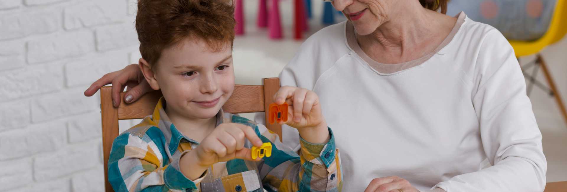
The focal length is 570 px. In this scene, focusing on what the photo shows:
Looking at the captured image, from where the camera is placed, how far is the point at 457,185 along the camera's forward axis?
44.4 inches

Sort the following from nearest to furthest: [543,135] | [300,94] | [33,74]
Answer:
[300,94] → [33,74] → [543,135]

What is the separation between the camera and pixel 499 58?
1.30m

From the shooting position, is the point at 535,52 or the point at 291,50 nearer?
the point at 535,52

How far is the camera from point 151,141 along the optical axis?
1168 mm

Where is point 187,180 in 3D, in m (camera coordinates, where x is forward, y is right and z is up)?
(1.00, -0.17, -0.15)

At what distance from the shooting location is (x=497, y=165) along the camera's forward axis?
1.17 m

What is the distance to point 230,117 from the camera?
4.45ft

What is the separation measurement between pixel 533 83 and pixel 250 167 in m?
2.74

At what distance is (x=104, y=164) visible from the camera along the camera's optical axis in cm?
125

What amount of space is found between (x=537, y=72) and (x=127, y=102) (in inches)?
136

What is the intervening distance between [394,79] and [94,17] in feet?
3.15

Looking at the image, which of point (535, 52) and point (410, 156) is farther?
point (535, 52)

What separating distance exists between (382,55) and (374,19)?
0.40 ft

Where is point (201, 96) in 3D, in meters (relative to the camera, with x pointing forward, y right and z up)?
(1.17, -0.17, 0.00)

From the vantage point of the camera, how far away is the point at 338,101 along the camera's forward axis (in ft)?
4.69

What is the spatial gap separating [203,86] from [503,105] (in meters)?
0.65

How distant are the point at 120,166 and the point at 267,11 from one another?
5.33 m

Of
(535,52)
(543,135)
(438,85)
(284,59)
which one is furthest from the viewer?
(284,59)

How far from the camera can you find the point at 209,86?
3.77 feet

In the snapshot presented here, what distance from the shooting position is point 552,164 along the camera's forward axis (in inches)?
116

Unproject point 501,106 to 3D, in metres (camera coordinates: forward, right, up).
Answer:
(1.25, 0.48, -0.02)

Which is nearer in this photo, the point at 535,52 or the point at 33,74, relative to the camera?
the point at 33,74
